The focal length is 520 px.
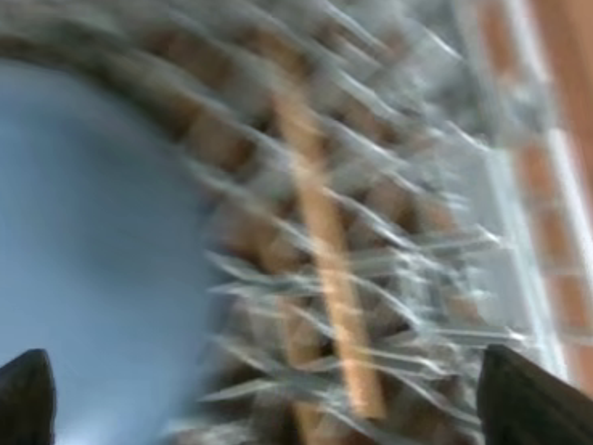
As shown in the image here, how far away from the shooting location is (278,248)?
0.319 m

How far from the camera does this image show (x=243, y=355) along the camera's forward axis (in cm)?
30.0

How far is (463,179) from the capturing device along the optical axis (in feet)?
1.152

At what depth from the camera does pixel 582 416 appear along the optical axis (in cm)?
7.5

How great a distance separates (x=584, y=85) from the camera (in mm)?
433

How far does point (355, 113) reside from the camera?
0.351 m

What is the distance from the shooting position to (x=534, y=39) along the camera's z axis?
0.963 ft

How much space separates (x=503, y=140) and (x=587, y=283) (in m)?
0.094

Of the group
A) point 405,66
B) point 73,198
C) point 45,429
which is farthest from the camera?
point 405,66

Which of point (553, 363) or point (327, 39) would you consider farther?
point (327, 39)

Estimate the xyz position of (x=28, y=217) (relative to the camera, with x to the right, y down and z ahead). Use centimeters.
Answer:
(-9.8, -0.2, 18.5)

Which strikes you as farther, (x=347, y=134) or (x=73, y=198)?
(x=347, y=134)

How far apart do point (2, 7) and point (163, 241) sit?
7.25 inches

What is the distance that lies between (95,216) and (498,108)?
0.243 m

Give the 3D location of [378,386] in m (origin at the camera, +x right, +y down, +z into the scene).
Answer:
(0.049, 0.100, 0.326)

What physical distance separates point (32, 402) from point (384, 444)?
25.6 centimetres

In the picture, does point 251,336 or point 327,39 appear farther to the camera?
point 327,39

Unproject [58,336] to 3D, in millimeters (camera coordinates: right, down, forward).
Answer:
(-86, 41, 185)

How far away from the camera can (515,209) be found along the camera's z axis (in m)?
0.322

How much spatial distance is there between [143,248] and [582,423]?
0.161 meters

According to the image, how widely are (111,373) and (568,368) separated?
0.257 meters

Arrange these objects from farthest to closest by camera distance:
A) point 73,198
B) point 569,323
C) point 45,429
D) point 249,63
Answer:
point 249,63, point 569,323, point 73,198, point 45,429

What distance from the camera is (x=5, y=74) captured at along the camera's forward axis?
0.190 m
